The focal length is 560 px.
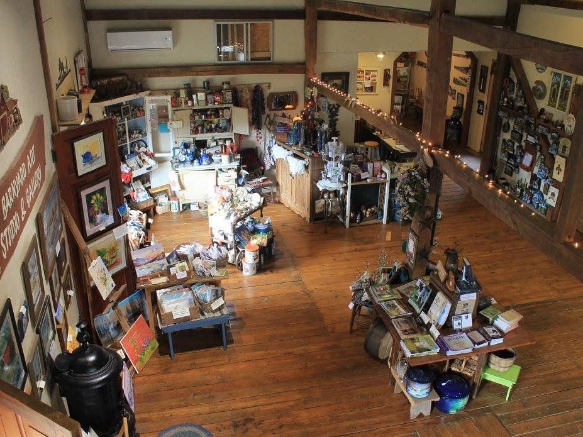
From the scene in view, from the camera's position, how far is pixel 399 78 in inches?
618

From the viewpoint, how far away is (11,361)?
322 centimetres

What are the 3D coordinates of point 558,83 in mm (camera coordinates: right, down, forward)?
(4490, -2260, 9305)

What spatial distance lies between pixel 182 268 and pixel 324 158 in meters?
3.59

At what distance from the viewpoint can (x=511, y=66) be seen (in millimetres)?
10333

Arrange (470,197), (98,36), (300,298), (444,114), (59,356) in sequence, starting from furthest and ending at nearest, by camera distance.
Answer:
(470,197) → (98,36) → (300,298) → (444,114) → (59,356)

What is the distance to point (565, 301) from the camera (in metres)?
7.66

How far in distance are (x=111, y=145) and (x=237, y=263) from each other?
9.96 feet

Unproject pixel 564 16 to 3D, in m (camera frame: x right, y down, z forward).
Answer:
(4.58, -3.40, 9.30)

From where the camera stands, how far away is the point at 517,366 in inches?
235

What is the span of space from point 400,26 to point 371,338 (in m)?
6.64

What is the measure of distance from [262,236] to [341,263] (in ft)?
4.27

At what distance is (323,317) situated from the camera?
24.0 feet

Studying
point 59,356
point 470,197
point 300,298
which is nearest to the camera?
point 59,356

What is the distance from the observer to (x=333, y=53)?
34.8 ft

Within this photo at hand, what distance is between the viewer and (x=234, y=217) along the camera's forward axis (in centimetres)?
864

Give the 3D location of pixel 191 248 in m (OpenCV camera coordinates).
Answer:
(-1.36, 0.40, 7.58)

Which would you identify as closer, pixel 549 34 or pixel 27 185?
pixel 27 185

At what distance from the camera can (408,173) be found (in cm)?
664

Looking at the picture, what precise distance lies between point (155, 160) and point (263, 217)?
2.41 metres

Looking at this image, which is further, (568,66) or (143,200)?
(143,200)

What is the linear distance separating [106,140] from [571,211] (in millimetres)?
4504

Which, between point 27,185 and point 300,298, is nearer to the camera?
point 27,185
